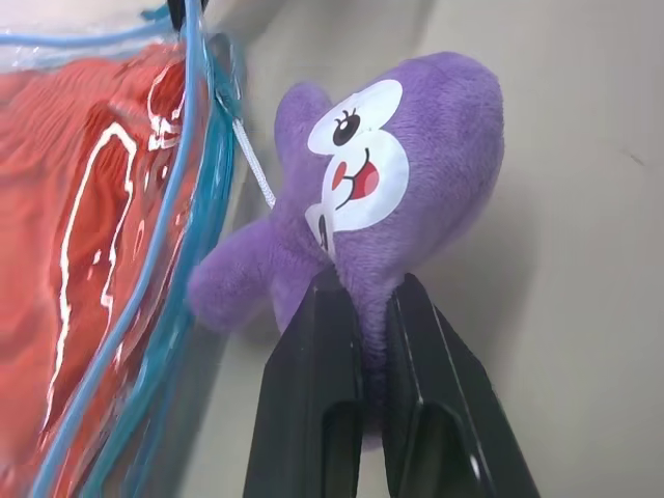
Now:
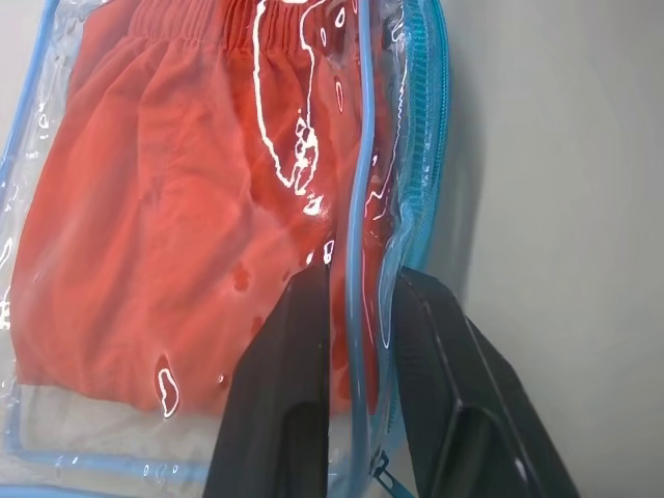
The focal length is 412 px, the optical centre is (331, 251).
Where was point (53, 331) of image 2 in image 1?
out of view
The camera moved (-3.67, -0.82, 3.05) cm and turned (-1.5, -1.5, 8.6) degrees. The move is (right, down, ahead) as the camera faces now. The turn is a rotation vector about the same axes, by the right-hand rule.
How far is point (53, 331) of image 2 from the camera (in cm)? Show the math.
Same point in image 1: out of view, so can't triangulate
Depth by eye ≈ 13.1 cm
